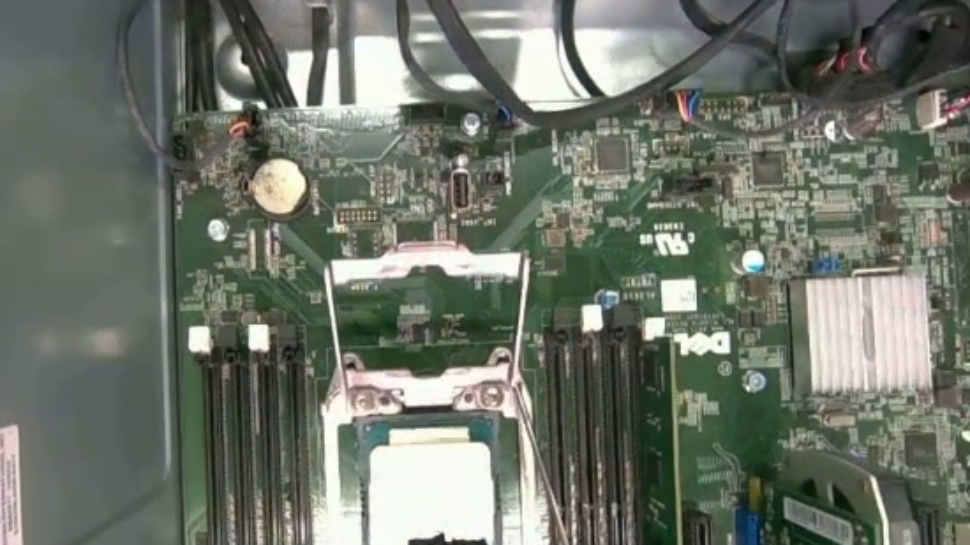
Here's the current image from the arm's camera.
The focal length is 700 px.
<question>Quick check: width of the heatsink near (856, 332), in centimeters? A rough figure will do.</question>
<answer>About 5 centimeters, judging by the image.</answer>
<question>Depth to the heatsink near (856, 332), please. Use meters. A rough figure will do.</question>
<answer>The heatsink near (856, 332) sits about 0.25 meters away.</answer>
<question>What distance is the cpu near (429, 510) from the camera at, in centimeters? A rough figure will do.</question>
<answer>It's about 25 centimeters away.</answer>
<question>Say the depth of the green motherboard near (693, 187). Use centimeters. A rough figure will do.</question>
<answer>Depth: 26 centimeters.</answer>
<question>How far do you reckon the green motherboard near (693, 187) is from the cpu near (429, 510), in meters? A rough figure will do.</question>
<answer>Best guess: 0.15 meters.</answer>
